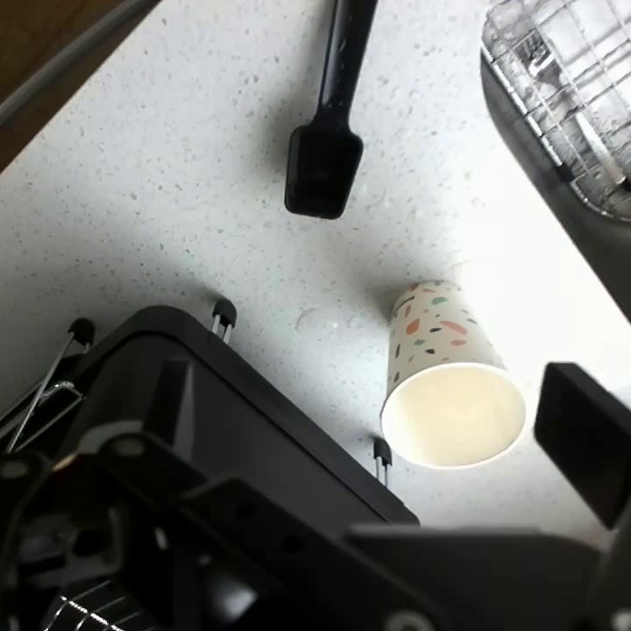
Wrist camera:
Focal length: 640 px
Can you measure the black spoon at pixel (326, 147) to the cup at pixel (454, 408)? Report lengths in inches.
approx 7.2 inches
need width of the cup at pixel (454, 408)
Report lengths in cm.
7.8 centimetres, roughly.
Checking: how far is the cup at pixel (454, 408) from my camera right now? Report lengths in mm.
Around 408 millimetres.
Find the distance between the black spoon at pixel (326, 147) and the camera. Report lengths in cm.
38.4 centimetres or so.
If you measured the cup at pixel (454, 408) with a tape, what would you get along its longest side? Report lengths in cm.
around 11.9 centimetres
